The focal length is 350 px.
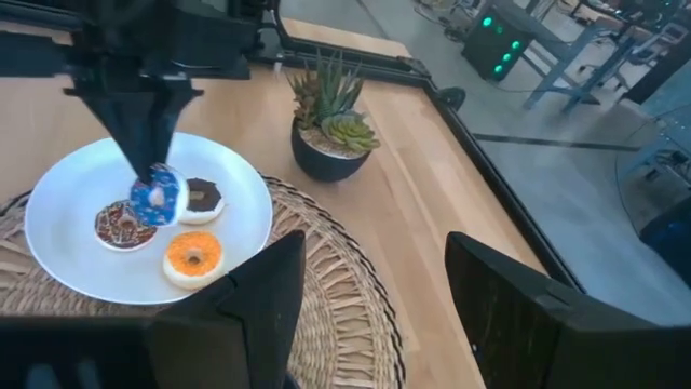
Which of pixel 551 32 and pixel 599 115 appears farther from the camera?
pixel 599 115

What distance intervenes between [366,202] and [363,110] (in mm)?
211

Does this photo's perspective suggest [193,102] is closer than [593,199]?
Yes

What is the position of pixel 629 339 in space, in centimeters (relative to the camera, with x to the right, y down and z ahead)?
(3.8, 2.0, 4.7)

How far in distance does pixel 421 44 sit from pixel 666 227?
8.079 ft

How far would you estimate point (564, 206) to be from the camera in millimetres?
2366

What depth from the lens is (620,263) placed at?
215.2 cm

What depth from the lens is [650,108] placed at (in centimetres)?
398.2

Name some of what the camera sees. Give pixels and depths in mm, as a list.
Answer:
- dark pot [328,163]: 409 mm
- wooden table [433,205]: 492 mm
- brown-iced donut [120,225]: 293 mm

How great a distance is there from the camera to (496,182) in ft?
1.85

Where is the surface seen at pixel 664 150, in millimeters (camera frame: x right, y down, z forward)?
(2561, -341, 2811)

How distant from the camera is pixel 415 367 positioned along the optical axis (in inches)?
12.88

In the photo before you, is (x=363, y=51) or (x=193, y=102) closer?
(x=193, y=102)

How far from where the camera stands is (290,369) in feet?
0.94

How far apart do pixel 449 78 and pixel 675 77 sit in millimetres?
2702

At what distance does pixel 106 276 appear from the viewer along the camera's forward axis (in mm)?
275

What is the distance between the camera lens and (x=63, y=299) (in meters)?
0.26

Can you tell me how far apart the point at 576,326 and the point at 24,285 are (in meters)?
0.35
